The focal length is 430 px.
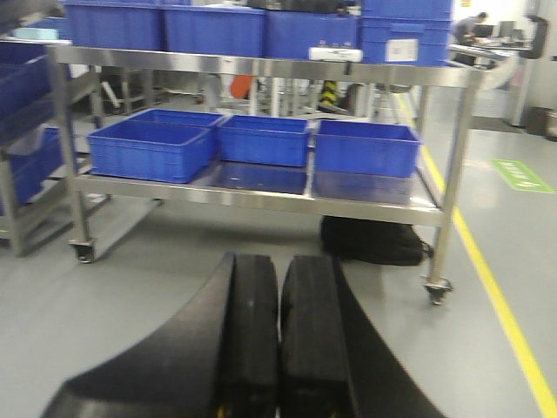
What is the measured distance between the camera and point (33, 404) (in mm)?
1155

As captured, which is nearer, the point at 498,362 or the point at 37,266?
the point at 498,362

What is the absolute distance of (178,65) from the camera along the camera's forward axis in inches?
58.96

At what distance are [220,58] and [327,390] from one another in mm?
1485

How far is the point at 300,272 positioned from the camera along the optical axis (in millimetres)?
102

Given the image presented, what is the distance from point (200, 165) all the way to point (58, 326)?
0.808m

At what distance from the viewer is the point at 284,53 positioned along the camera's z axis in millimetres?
1590

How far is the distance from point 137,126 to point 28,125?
459 millimetres

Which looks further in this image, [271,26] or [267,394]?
[271,26]

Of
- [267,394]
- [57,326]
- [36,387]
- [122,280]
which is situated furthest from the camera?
[122,280]

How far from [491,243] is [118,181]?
1.757m

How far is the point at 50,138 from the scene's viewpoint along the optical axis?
2189 mm

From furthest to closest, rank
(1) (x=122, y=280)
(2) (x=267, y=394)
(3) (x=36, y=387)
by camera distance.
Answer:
(1) (x=122, y=280) > (3) (x=36, y=387) > (2) (x=267, y=394)

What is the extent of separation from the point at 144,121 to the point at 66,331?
1.039 metres

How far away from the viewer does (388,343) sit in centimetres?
143.5

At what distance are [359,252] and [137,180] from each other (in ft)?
3.297

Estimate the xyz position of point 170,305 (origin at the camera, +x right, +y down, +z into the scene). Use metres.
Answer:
(-0.360, 0.426, 1.577)

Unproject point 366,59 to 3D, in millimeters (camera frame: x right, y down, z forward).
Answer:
(357, -469, 1562)

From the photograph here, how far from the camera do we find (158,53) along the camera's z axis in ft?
4.845

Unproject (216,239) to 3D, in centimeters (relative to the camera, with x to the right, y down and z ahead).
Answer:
(-24.9, 23.9, 205.0)

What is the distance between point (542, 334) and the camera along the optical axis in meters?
1.503

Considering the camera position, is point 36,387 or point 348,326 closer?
point 348,326

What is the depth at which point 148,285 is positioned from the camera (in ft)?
5.524
